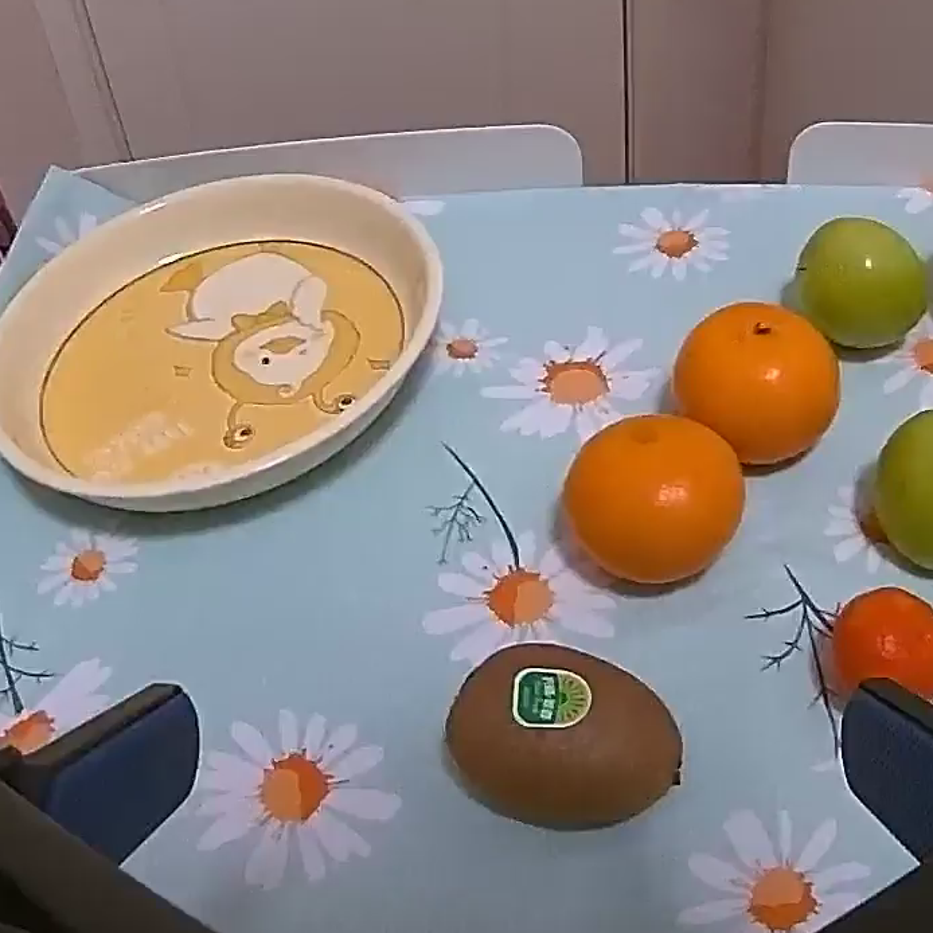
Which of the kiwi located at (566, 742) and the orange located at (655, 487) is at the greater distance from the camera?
The orange

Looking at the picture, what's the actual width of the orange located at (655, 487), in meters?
~0.058 meters

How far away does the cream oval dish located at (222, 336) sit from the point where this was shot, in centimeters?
~42.8 centimeters

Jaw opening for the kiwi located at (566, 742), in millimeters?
~67 millimeters

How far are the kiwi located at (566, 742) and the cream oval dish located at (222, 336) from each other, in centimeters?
~25.6 centimeters

